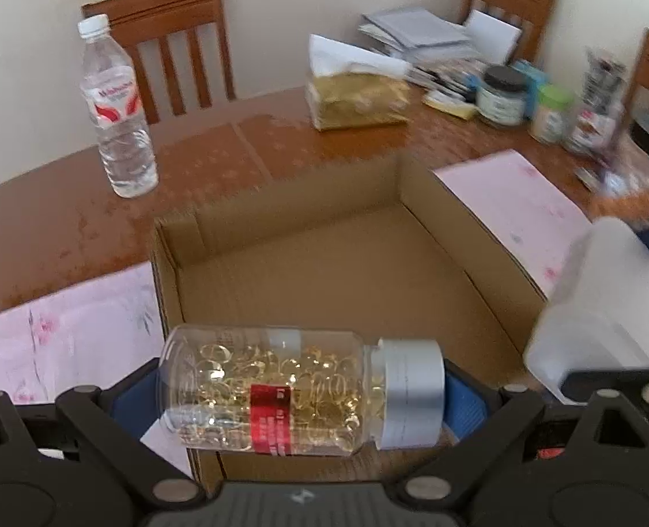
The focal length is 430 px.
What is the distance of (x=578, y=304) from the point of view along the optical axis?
150 millimetres

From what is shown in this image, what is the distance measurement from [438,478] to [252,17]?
134.2cm

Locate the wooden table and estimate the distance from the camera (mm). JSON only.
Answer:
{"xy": [34, 227], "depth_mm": 455}

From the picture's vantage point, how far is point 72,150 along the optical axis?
1.13 metres

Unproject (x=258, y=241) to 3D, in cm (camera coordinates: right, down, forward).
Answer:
(-6.3, -2.1, 40.6)

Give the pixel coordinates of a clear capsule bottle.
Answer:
(273, 391)

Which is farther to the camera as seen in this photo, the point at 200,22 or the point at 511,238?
the point at 200,22

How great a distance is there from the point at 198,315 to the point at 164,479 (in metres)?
0.30

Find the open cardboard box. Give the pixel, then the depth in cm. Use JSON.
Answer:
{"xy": [335, 272], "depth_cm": 38.1}

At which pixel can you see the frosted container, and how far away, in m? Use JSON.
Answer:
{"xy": [602, 307], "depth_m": 0.143}

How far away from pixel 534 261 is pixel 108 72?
0.48 m

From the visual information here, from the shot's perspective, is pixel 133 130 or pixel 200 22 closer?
pixel 133 130

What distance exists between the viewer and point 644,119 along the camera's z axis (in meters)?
0.34

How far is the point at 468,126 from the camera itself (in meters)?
0.58

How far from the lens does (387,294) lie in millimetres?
363

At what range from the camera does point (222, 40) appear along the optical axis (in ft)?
3.53

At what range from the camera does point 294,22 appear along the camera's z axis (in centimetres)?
120.3

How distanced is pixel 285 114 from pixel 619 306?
0.55m

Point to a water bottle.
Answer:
(116,105)

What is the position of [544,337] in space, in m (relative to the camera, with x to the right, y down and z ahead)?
(0.091, 0.030, 0.159)

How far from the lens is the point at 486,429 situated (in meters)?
0.08

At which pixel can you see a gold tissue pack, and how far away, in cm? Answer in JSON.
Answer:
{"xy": [358, 102], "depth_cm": 54.2}
